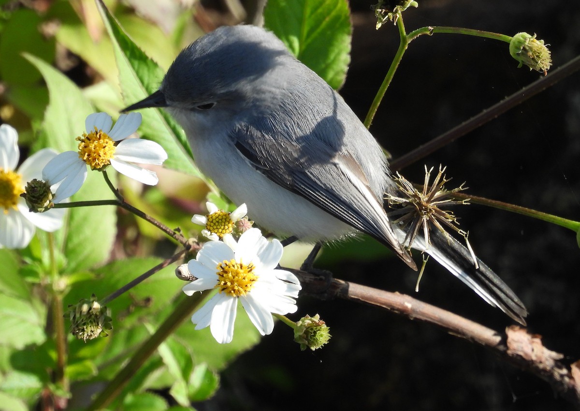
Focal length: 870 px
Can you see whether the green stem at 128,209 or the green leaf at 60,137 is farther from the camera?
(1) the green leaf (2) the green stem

1

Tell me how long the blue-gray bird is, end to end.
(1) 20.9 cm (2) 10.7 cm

2

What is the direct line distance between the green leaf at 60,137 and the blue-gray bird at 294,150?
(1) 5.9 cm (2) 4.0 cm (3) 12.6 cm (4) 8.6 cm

1

